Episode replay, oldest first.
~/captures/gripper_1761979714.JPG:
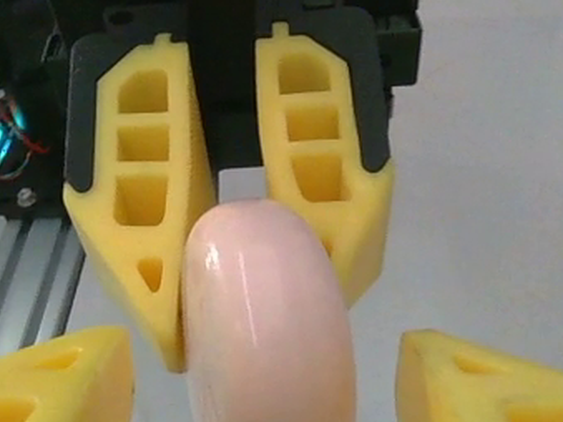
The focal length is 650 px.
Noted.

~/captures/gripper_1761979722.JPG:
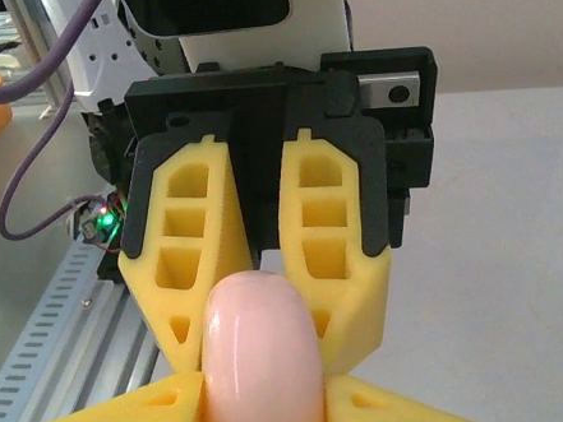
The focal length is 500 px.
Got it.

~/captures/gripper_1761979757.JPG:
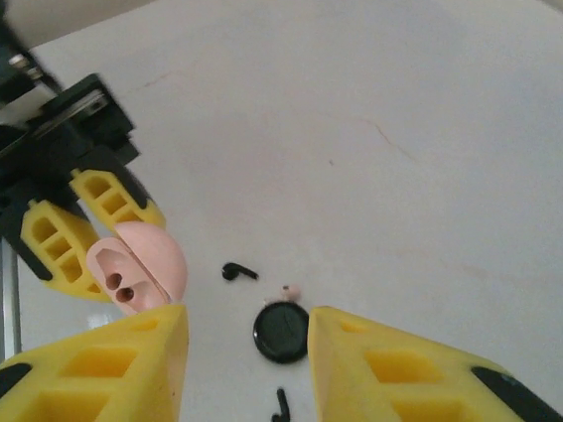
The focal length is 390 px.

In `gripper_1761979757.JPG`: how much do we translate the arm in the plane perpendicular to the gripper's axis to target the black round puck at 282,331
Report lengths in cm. right by 2.8, then down by 17.0
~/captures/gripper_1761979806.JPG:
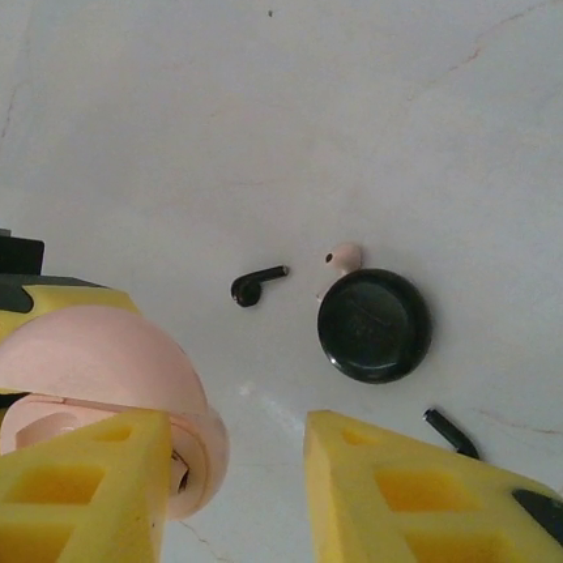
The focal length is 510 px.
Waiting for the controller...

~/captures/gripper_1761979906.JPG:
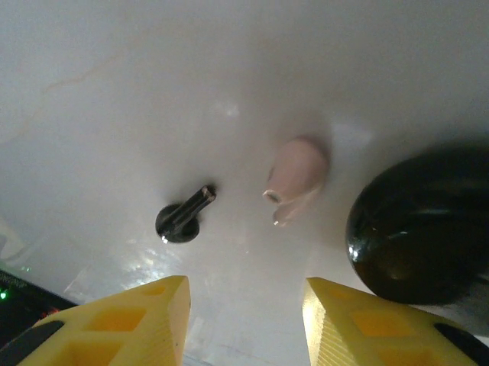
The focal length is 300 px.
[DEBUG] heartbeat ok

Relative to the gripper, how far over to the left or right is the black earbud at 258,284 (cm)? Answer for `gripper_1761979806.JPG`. right by 1.1
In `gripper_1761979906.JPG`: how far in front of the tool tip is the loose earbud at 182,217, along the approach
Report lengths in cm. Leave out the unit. 1.9
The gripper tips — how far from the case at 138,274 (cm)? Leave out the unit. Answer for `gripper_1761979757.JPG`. 10.0
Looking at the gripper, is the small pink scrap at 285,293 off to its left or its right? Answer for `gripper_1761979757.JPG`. right
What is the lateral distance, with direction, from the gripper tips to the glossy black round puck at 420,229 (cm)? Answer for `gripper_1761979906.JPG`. right by 3.3
